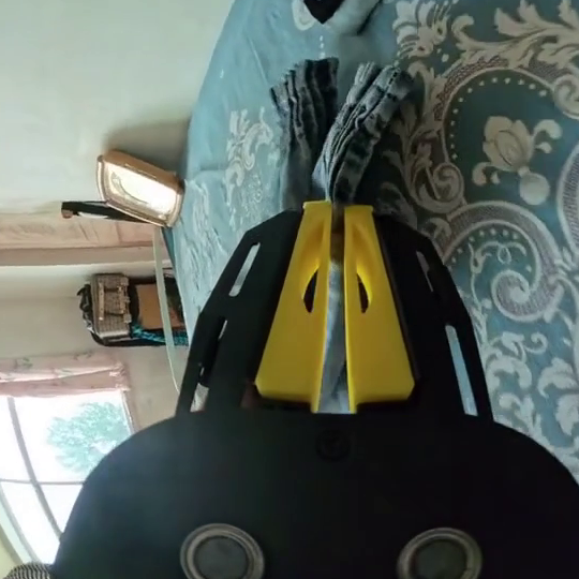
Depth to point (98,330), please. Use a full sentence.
From where the picture was taken, point (98,330) is about 242.9 centimeters away.
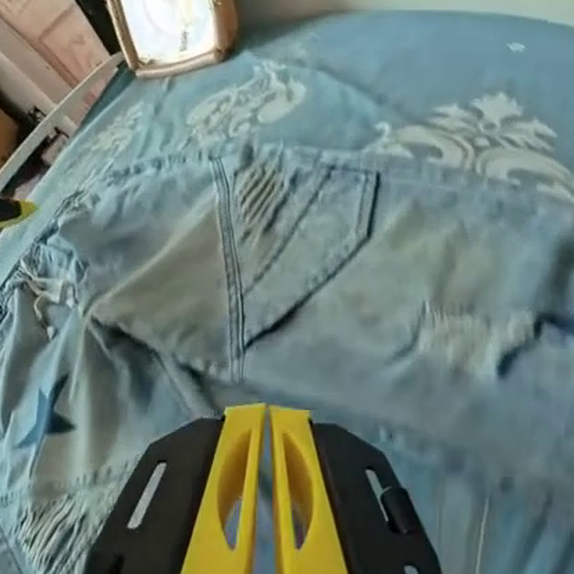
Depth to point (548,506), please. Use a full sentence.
From where the picture was taken, point (548,506) is about 18.6 centimeters away.
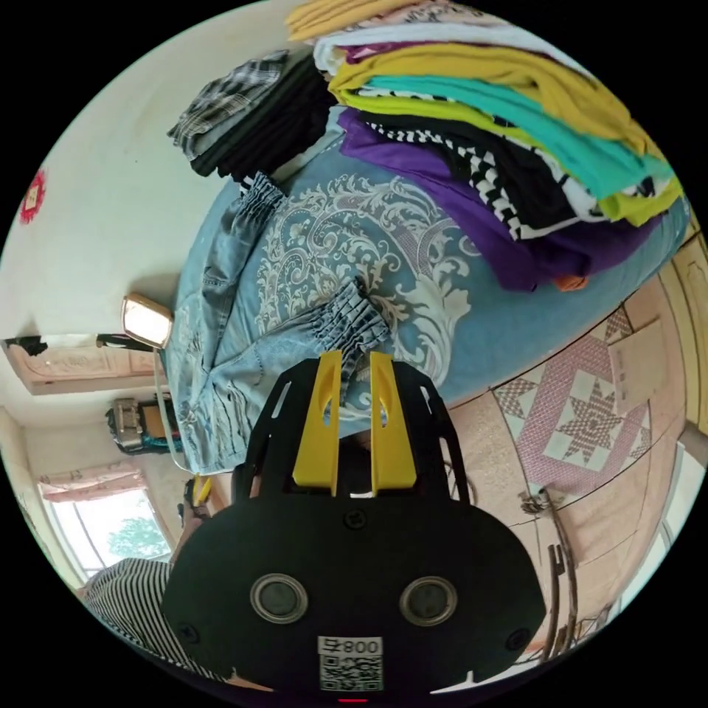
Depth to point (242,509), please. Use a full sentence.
From where the picture was taken, point (242,509) is about 4.4 centimeters away.
